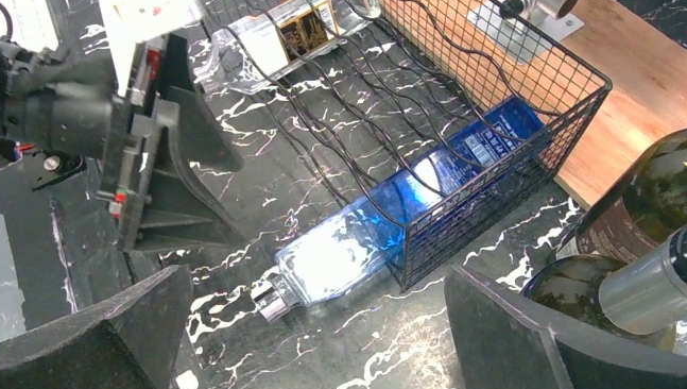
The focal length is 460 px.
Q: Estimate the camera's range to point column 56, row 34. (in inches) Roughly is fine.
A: 26 inches or so.
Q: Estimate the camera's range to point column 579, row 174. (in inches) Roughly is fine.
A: 19 inches or so.
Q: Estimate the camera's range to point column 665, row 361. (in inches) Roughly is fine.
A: 3 inches or so.
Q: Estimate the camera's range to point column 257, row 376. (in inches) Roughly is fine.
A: 17 inches or so.
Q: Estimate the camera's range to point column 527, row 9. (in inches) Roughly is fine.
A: 21 inches or so.
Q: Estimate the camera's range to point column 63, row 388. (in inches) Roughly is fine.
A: 3 inches or so.
